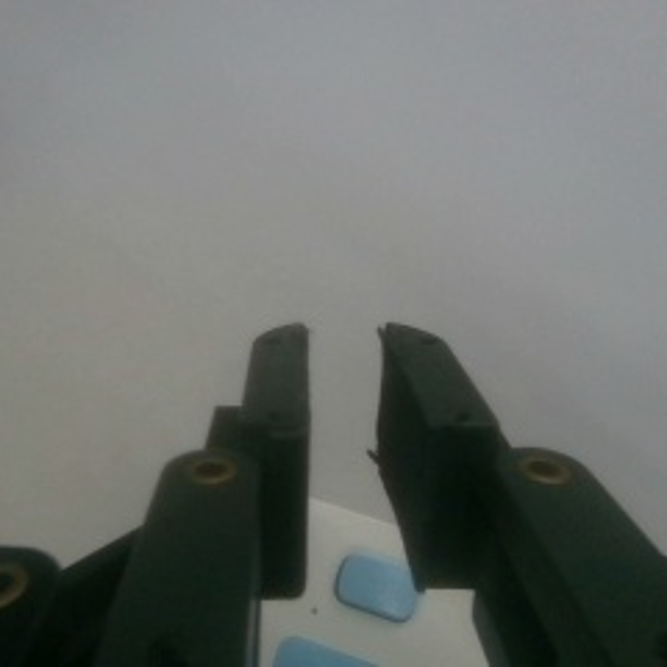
Let me know the depth of the blue button @ 376,585.
Options: 14 cm | 10 cm
14 cm
Actual length of the blue button @ 376,585, please. No need to be exact.
2 cm
